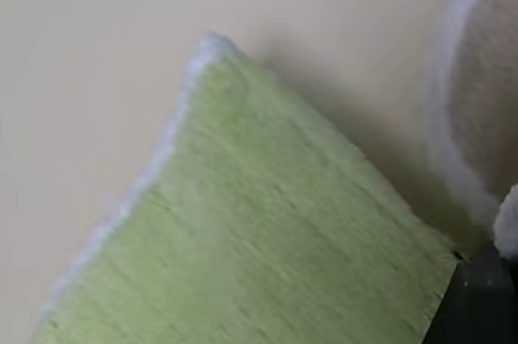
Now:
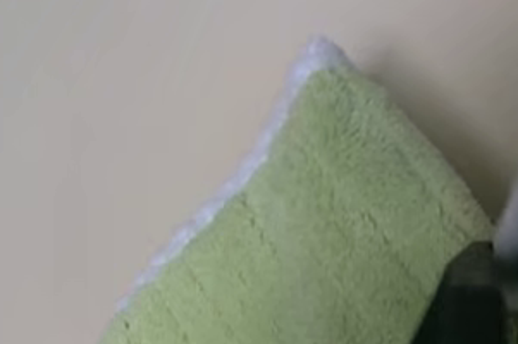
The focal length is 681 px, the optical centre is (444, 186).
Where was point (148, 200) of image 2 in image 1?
[54, 207]
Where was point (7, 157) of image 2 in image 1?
out of view
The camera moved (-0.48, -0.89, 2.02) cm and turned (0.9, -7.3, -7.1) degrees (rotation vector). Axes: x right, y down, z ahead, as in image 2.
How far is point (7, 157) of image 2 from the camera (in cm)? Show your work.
In image 1: out of view, so can't triangulate
Estimated depth ~ 26.1 cm
